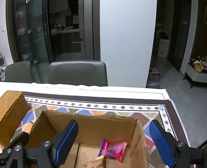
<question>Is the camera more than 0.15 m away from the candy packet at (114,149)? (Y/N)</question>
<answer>Y</answer>
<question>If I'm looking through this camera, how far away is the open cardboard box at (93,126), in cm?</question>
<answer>24.5 cm</answer>
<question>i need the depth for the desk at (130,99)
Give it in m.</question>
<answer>0.495 m</answer>
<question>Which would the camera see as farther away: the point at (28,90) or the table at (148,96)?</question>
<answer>The point at (28,90)</answer>
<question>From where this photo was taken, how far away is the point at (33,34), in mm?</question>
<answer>1325 mm</answer>
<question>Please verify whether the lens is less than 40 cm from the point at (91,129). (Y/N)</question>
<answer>Y</answer>
